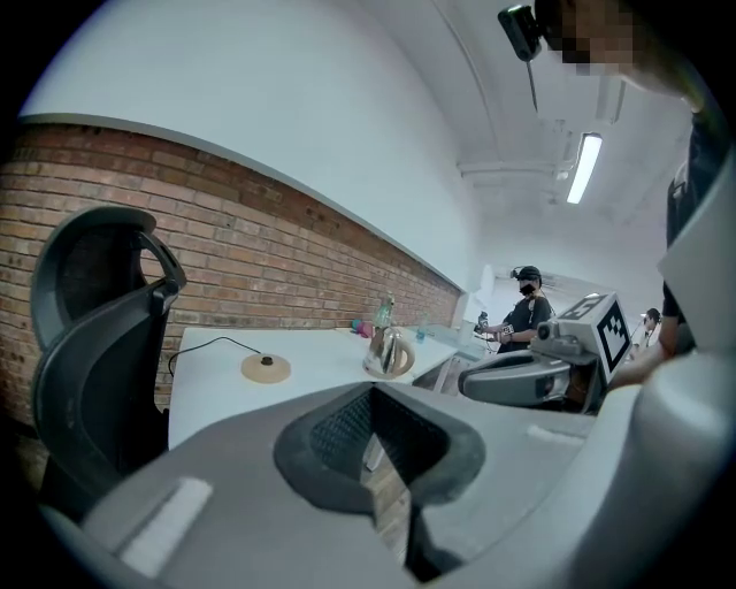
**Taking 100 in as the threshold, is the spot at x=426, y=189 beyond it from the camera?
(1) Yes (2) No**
(2) No

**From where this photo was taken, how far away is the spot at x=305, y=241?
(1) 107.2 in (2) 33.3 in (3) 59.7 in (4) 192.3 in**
(2) 33.3 in

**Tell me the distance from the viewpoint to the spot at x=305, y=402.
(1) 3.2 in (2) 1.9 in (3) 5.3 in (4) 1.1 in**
(1) 3.2 in

